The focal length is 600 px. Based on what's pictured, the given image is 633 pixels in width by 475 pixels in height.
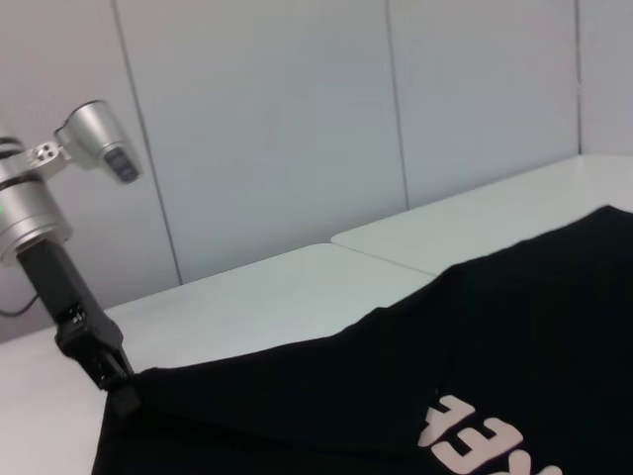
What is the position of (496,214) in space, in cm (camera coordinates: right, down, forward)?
(25.5, -3.6, 88.3)

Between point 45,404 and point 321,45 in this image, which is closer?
point 45,404

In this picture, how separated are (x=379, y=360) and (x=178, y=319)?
0.284 meters

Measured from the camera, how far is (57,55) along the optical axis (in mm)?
744

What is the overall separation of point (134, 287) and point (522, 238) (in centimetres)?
52.6

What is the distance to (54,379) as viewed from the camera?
23.42 inches

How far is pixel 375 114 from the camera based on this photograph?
0.951 meters

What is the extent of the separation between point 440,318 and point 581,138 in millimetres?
741

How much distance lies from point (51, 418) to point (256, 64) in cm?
53.8

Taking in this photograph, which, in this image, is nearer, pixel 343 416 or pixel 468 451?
pixel 468 451

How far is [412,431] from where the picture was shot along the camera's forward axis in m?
0.405

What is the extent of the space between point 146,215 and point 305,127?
0.266 meters

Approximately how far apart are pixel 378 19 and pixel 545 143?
41.5cm

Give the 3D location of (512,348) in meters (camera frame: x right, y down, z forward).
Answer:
(0.155, 0.090, 0.491)

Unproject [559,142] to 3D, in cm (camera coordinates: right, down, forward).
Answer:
(44.3, -17.9, 113.0)

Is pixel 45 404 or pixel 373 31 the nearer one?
pixel 45 404

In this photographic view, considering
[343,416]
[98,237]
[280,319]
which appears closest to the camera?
[343,416]

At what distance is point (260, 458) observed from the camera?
403mm

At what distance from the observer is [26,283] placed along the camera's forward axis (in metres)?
0.778

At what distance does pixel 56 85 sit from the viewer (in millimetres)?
751

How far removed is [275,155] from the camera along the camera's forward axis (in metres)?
0.893

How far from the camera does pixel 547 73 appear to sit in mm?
1082

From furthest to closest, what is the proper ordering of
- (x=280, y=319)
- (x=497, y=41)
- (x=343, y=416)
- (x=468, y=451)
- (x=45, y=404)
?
1. (x=497, y=41)
2. (x=280, y=319)
3. (x=45, y=404)
4. (x=343, y=416)
5. (x=468, y=451)
